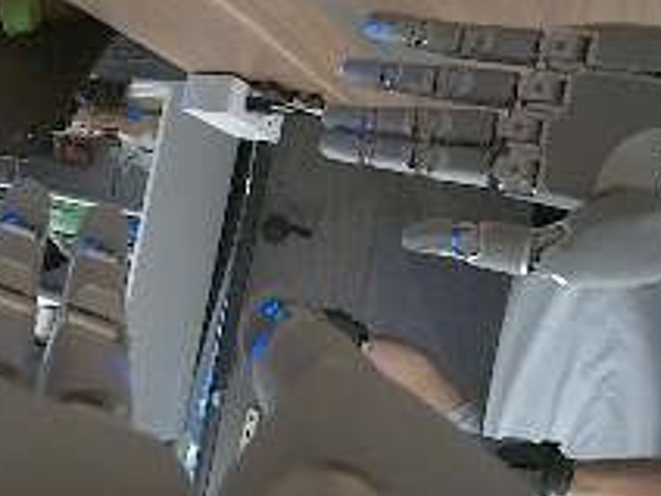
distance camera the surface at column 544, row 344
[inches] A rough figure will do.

Approx. 61 inches

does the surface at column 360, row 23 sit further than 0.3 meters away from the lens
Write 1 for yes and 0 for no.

1

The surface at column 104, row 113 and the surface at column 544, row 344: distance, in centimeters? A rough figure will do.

Approx. 126 centimeters

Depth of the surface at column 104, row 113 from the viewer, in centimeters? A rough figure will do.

Approx. 197 centimeters

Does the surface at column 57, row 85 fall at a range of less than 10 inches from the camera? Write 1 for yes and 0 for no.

0

